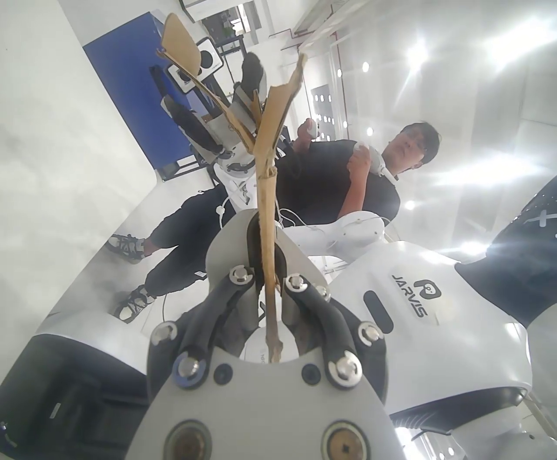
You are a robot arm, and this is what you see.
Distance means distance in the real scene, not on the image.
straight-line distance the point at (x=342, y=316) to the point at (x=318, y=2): 805.5 centimeters
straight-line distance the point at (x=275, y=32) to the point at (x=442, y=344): 849.7 centimeters
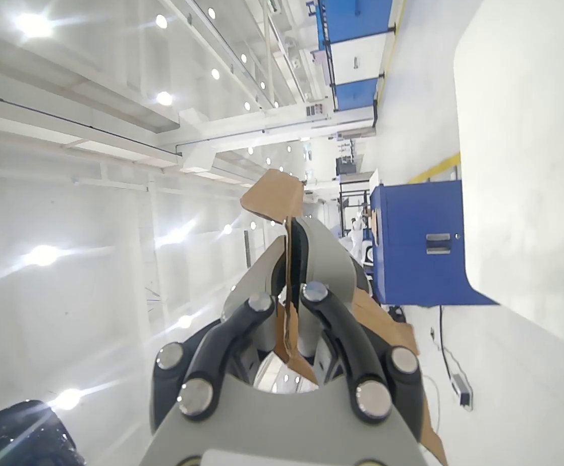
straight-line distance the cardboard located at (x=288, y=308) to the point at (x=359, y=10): 483.2 centimeters
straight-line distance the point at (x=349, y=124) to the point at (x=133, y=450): 708.5 centimeters
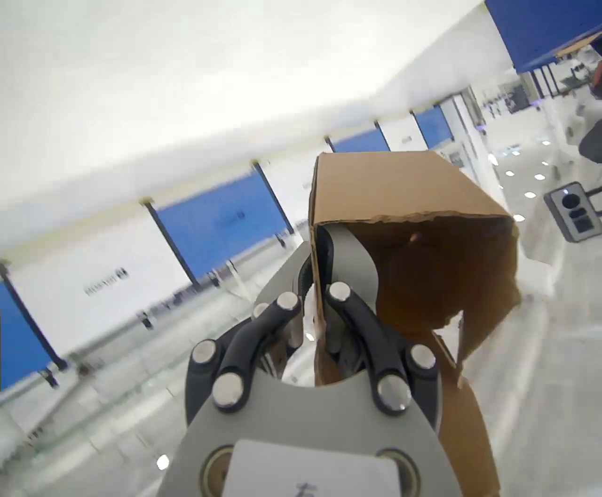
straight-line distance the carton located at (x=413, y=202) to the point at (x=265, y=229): 337.0 centimeters
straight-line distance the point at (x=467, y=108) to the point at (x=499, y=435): 574.4 centimeters
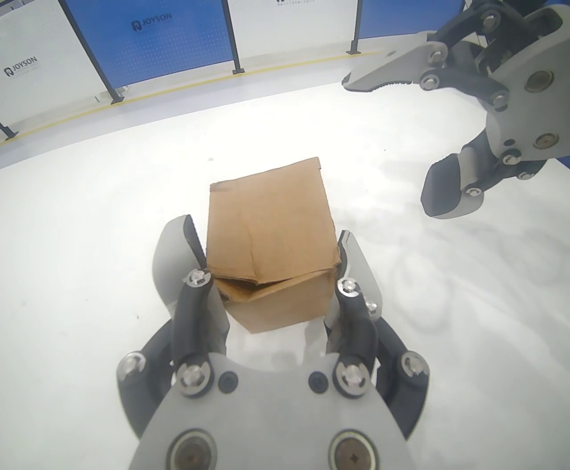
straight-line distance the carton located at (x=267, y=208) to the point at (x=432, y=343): 16.1 centimeters
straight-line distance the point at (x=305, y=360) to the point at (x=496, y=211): 25.9 centimeters
